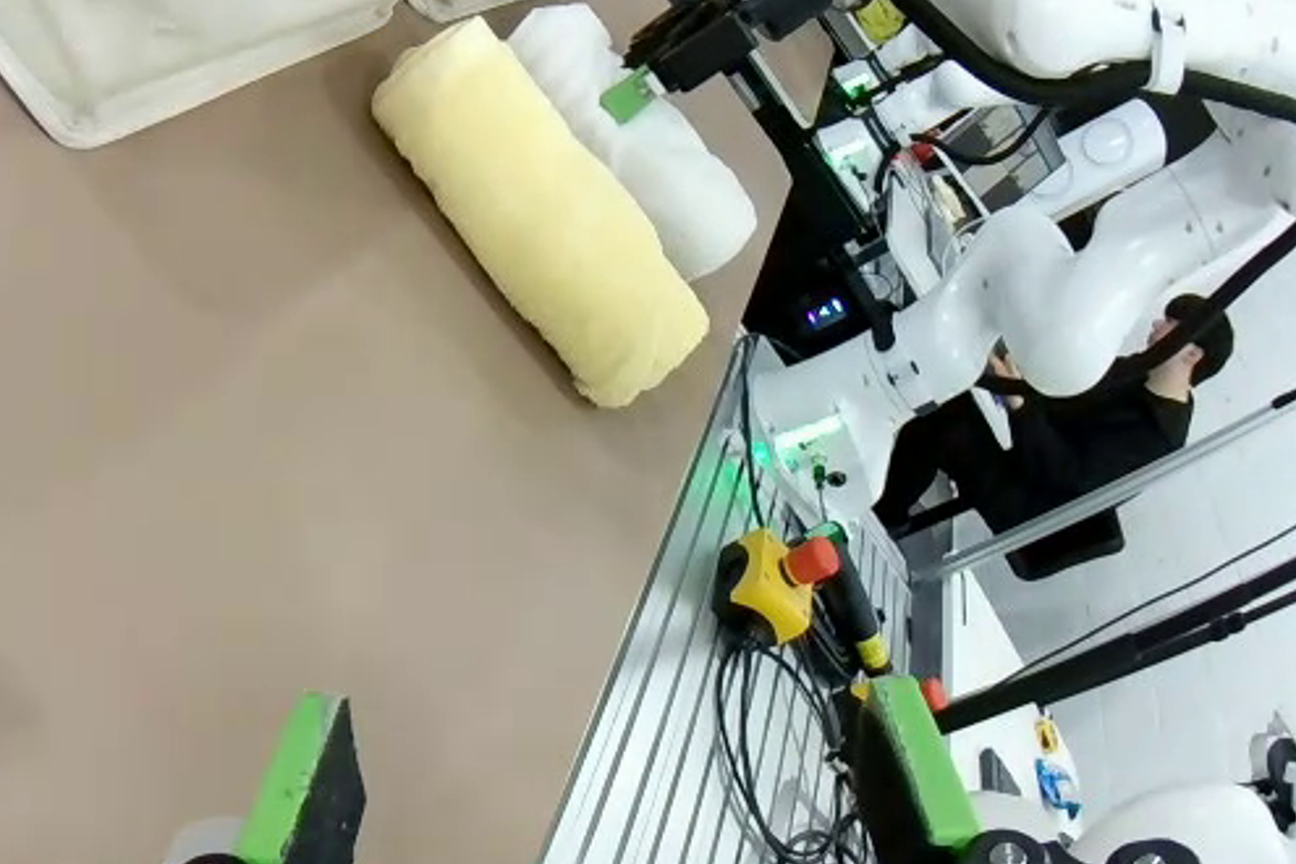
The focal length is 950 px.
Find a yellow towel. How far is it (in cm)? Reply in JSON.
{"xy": [564, 242], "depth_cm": 46.3}
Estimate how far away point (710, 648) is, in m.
0.786
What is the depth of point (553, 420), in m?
0.486
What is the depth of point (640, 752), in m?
0.652
